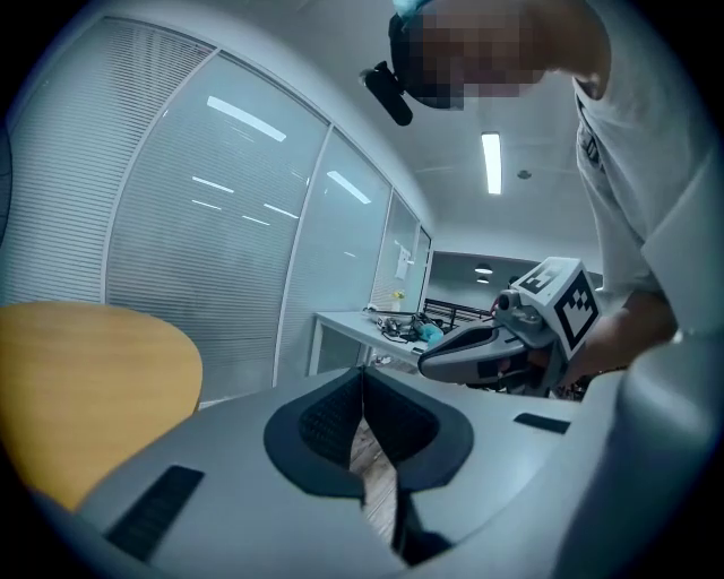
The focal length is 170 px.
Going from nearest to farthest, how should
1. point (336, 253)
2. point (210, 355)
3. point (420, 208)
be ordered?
1. point (210, 355)
2. point (336, 253)
3. point (420, 208)

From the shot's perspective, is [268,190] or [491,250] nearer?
[268,190]

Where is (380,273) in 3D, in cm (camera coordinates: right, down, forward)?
(23.5, -18.4, 211.8)

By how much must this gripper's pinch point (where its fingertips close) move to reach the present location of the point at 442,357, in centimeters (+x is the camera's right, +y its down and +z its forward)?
(8.3, 2.6, 6.4)

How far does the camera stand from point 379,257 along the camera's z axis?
2022 mm

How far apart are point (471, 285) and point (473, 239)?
3.693 m

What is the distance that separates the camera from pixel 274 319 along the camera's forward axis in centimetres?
115.2

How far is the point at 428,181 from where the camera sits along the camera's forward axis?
288.4 centimetres

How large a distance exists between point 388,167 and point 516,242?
2947 millimetres

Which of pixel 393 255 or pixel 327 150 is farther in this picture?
pixel 393 255

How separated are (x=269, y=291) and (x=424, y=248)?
10.056 feet

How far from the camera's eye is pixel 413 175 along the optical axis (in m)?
2.426

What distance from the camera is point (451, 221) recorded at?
3445mm

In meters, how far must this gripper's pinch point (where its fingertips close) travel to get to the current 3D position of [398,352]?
0.921

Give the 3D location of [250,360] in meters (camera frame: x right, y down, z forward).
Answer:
(-0.792, 0.517, 1.040)

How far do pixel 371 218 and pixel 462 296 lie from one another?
6.177m

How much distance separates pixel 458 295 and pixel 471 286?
0.619 meters

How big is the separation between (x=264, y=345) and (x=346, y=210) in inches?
52.08

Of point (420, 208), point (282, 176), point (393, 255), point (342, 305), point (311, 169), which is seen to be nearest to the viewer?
point (282, 176)

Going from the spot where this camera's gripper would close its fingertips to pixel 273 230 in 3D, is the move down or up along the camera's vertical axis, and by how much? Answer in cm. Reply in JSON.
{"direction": "up", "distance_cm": 43.5}

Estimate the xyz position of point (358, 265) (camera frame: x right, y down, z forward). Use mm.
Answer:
(-39, -235, 1751)

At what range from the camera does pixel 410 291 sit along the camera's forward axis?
3.048 meters

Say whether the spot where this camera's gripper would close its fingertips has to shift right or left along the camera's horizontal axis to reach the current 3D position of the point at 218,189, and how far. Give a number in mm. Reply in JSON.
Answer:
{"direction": "left", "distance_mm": 799}

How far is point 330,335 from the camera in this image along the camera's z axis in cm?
162.3

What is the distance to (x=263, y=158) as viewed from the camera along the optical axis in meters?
0.839

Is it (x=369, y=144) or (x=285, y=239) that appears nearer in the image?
(x=285, y=239)

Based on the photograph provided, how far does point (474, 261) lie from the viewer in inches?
226.78
